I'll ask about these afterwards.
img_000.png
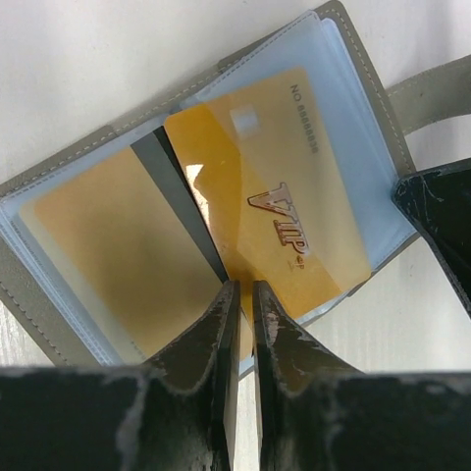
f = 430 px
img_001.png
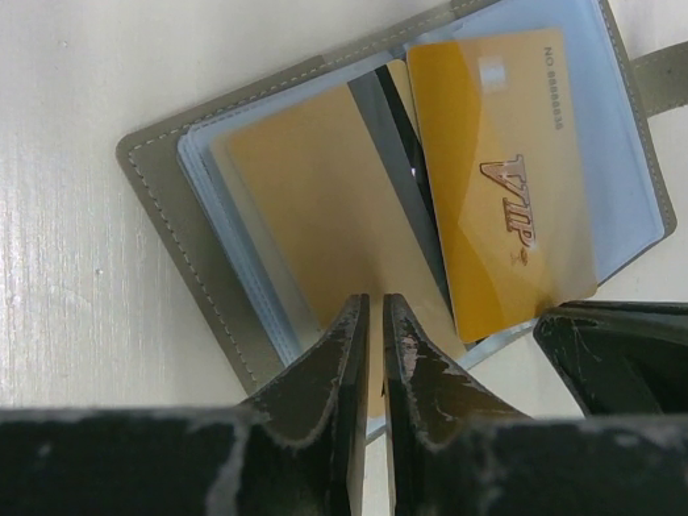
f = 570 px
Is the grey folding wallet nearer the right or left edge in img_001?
Left
